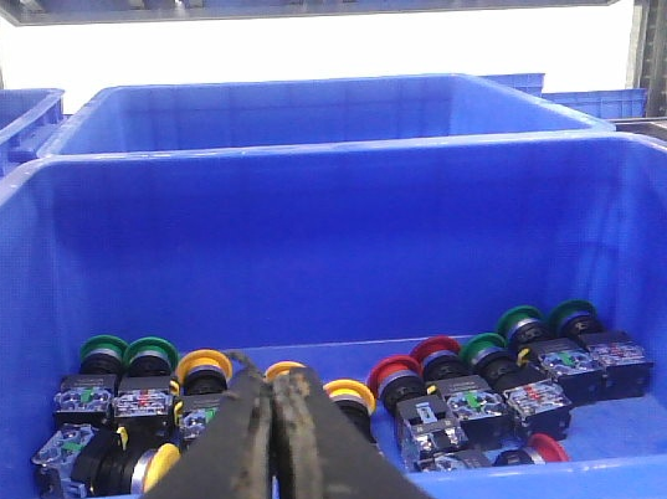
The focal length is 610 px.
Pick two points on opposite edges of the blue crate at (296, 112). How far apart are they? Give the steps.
Actual size ~ 42.9 cm
Opposite edges: (67, 122), (548, 103)
Size in the image = sqrt((548 - 67)**2 + (122 - 103)**2) = 481 px
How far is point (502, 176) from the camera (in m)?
0.436
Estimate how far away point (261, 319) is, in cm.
46.7
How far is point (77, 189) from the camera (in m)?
0.410
